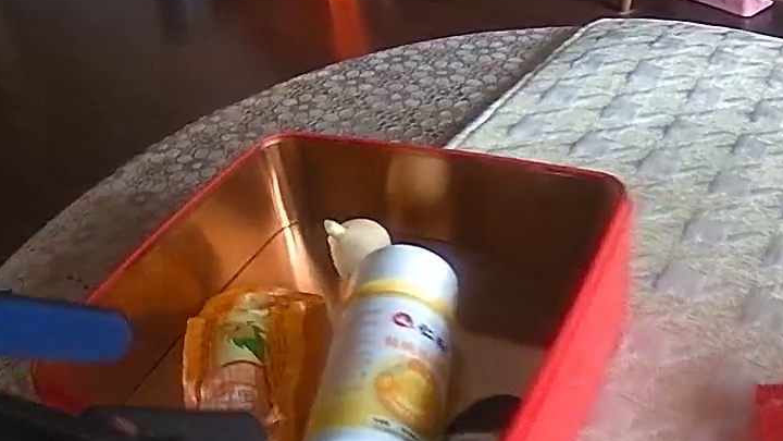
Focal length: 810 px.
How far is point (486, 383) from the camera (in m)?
0.333
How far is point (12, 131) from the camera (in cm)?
182.4
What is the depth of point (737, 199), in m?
0.421
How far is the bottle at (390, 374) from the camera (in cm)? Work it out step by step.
Physical span ≈ 4.3 cm
Endpoints: (325, 360), (448, 387)
Apparent span = √((448 - 325)² + (387 - 360)²) = 126 px
Distance from the camera = focal length × physical span / apparent span = 810 × 4.3 / 126 = 27.6 cm
